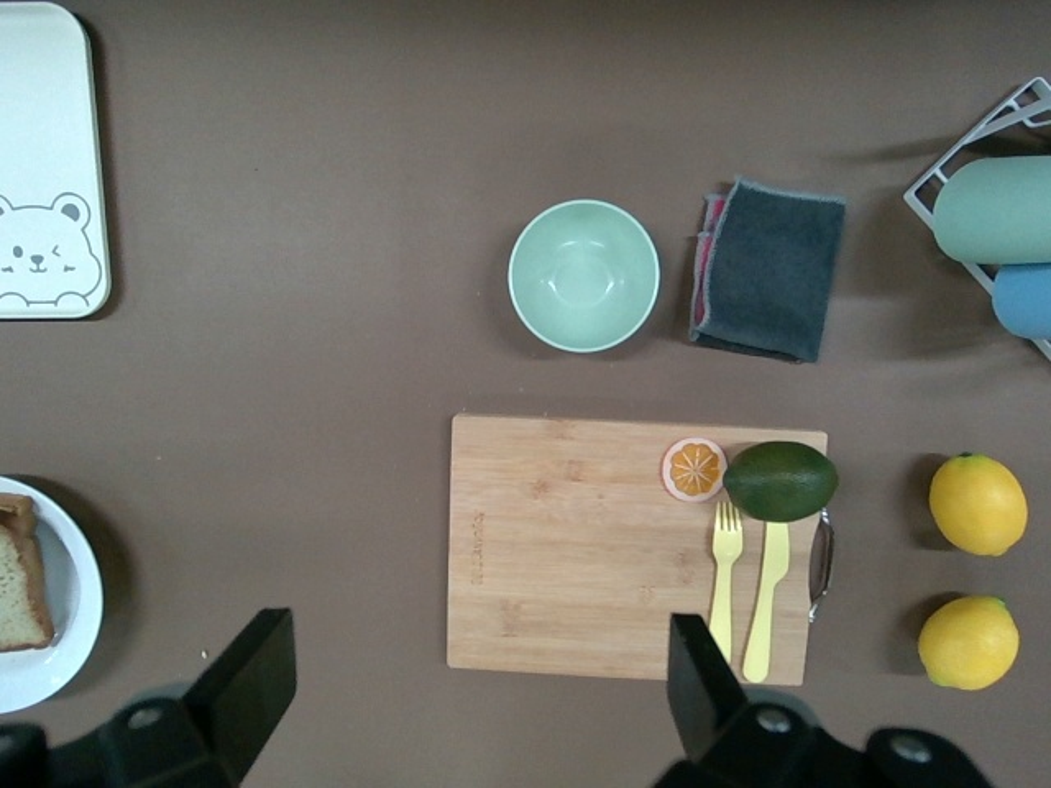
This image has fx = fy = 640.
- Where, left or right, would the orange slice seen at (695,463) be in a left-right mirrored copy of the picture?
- left
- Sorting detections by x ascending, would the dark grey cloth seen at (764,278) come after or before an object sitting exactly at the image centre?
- after
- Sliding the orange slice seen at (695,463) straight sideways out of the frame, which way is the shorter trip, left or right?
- right
